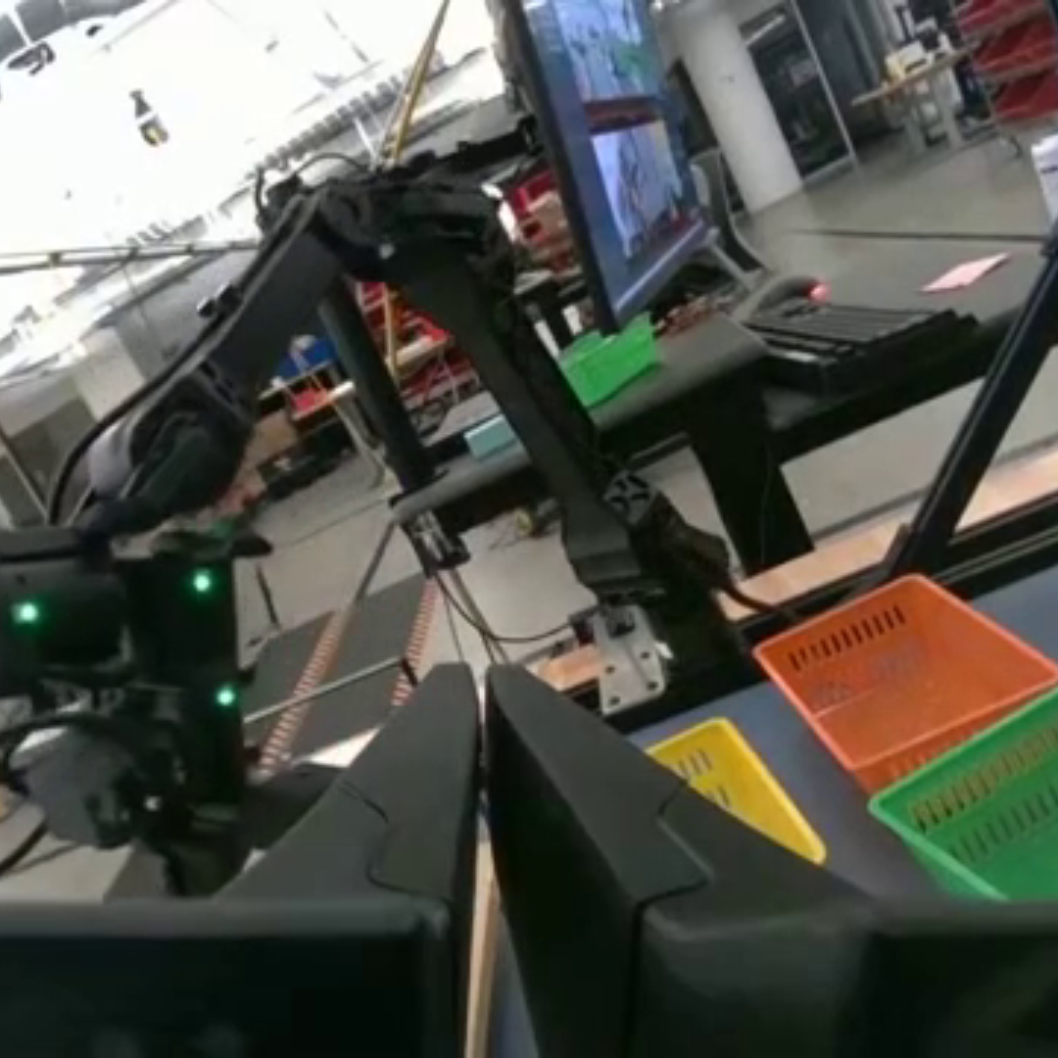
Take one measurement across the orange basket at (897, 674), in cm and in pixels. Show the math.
Actual span: about 12.0 cm
Edges: (811, 724), (984, 618)
Span in pixels = sqrt((984 - 811)^2 + (724 - 618)^2) = 203 px
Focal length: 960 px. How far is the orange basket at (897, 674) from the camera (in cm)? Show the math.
Distance = focal length * actual span / span in pixels = 960 * 12.0 / 203 = 56.7 cm
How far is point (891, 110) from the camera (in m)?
4.38
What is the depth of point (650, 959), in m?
0.06
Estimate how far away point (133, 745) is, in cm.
43.2
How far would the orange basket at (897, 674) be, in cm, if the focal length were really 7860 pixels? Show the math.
Distance = focal length * actual span / span in pixels = 7860 * 12.0 / 203 = 464.6 cm
